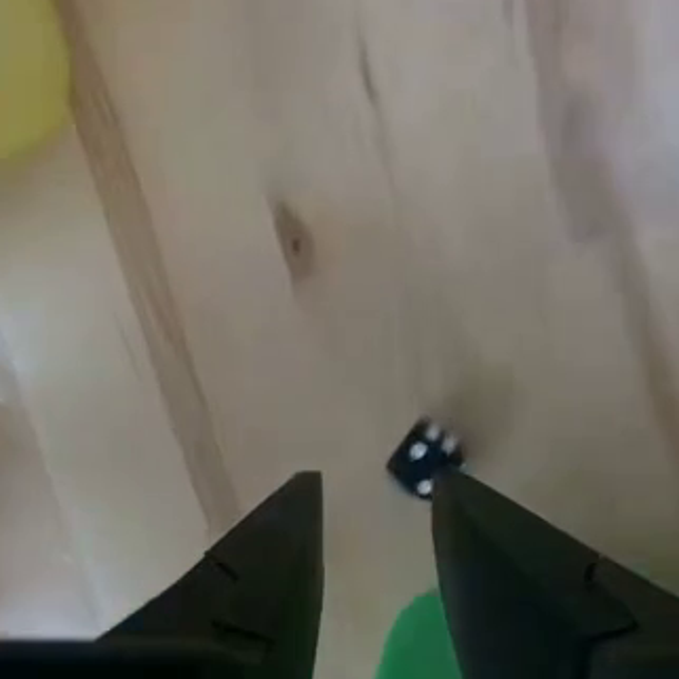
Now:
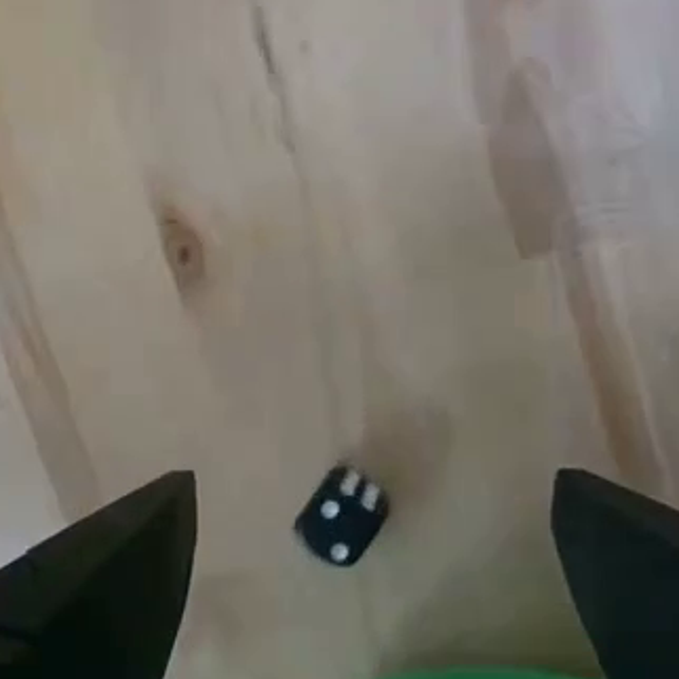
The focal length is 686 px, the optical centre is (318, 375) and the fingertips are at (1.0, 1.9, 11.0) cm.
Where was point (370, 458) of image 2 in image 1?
[448, 413]
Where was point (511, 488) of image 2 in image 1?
[566, 436]
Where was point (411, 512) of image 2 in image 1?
[484, 456]
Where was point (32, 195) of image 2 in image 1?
[170, 198]
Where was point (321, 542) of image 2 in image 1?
[409, 479]
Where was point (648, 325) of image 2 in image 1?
[678, 301]
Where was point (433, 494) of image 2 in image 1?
[502, 441]
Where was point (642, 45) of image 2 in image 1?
[678, 68]
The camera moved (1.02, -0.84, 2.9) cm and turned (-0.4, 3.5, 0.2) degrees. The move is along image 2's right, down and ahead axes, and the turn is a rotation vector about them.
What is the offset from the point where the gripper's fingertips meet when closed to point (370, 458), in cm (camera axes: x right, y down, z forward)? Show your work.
Same point in image 1: (448, 413)
Lens distortion: small
With the camera's turn undone = (448, 413) rotated by (0.4, -3.5, -0.2) degrees = (405, 407)
Shift in y = 407 - 458 = -51 px
Pixels from centre = 407 - 375 = 32 px
Depth = (focal length * move down - pixels from centre * move ahead) / shift = (686 * (-0.84) - 32 * 2.9) / (-51) = (-576.24 - 92.8) / (-51) = -669.04 / (-51) = 13.1 cm
Right of the camera = (x - centre x) * depth / focal length = (370 - 318) * 13.1 / 686 = 1.0 cm
Down from the camera = (y - centre y) * depth / focal length = (458 - 375) * 13.1 / 686 = 1.6 cm
From the fingertips = (right, down, depth) - fingertips = (1.0, 1.6, 13.1) - (1.0, 1.9, 11.0) = (0.0, -0.3, 2.1) cm
Would closing now pinch that exact spot? no
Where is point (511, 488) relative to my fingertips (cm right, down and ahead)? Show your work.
Same point in image 1: (566, 436)
Lens distortion: small
With the camera's turn undone = (566, 436) rotated by (0.4, -3.5, -0.2) degrees = (520, 429)
Shift in y = 429 - 488 = -59 px
Pixels from centre = 429 - 375 = 54 px
Depth = (focal length * move down - pixels from centre * move ahead) / shift = (686 * (-0.84) - 54 * 2.9) / (-59) = (-576.24 - 156.6) / (-59) = -732.84 / (-59) = 12.4 cm
Right of the camera = (x - centre x) * depth / focal length = (511 - 318) * 12.4 / 686 = 3.5 cm
Down from the camera = (y - centre y) * depth / focal length = (488 - 375) * 12.4 / 686 = 2.0 cm
From the fingertips = (right, down, depth) - fingertips = (3.5, 2.0, 12.4) - (1.0, 1.9, 11.0) = (2.5, 0.1, 1.4) cm
Would closing now pinch that exact spot? maybe
